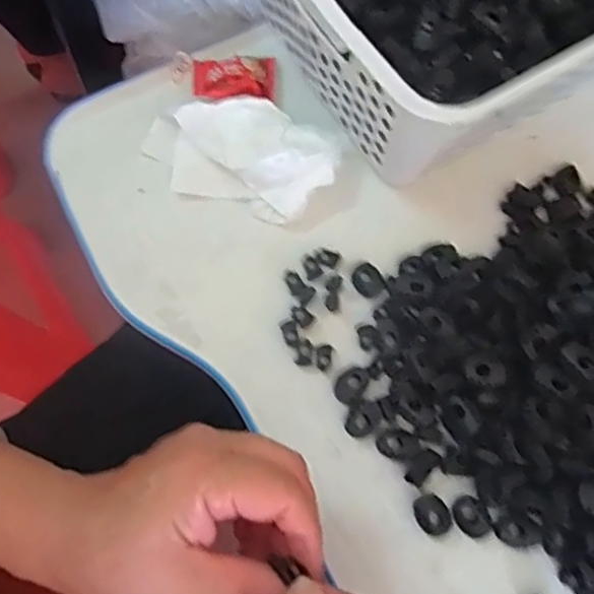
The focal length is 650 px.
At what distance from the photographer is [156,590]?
274mm

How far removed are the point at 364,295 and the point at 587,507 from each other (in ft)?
0.498

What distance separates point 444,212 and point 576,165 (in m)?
0.092

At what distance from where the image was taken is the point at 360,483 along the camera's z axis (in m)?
0.366

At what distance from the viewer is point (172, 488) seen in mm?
272

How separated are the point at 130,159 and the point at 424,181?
0.190m

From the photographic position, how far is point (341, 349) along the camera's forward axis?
38.4 cm

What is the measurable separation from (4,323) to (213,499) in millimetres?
495

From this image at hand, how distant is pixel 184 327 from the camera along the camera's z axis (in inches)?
15.10

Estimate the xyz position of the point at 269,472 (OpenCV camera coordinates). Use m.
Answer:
(-0.014, 0.072, 0.286)

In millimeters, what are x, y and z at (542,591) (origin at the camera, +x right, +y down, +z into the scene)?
(120, 145, 360)

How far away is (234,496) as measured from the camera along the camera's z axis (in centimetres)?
27.3

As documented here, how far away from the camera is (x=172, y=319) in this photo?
38.2 centimetres

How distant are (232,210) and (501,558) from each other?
0.785 feet

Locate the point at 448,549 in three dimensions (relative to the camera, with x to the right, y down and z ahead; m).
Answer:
(0.074, 0.127, 0.362)

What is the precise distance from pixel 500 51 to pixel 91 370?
0.362 meters

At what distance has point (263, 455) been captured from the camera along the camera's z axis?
0.294 metres

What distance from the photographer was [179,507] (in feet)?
0.891
